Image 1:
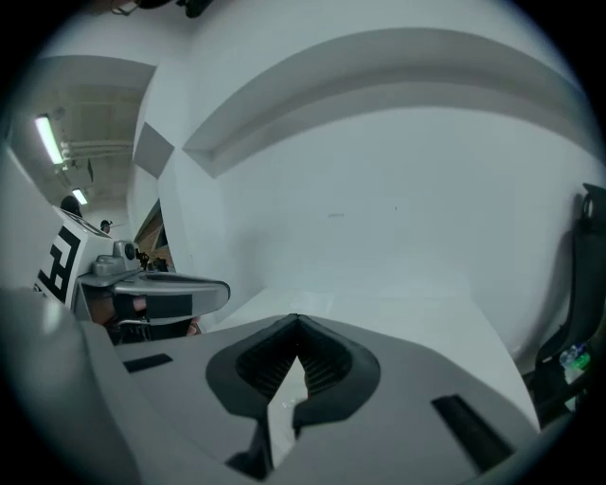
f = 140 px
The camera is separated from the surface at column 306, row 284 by 20.8in.
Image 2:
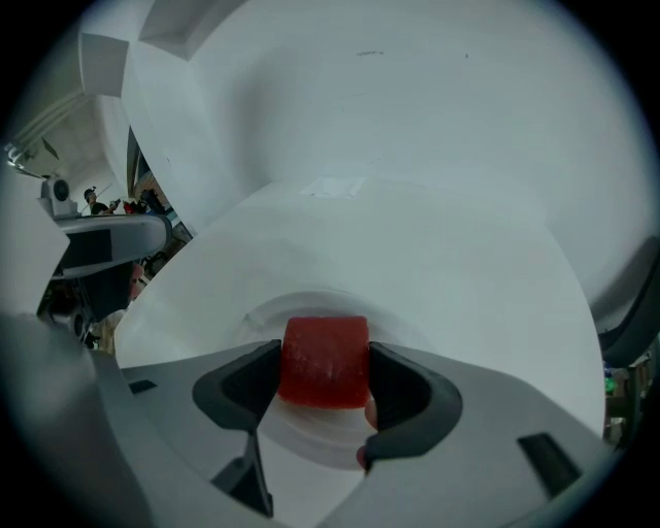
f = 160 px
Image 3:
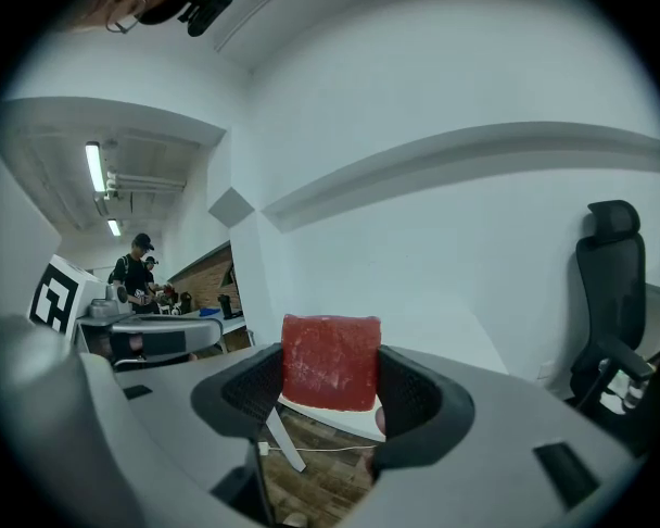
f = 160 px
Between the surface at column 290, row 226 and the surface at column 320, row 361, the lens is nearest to the surface at column 320, row 361.
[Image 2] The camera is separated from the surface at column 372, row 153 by 11.6in.
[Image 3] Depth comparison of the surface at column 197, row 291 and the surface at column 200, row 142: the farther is the surface at column 197, row 291.
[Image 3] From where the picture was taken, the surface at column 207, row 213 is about 60.2in away.
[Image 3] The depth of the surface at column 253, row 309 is 42.2in.
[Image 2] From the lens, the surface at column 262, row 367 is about 2.7in away.
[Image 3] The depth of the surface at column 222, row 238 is 53.9in.
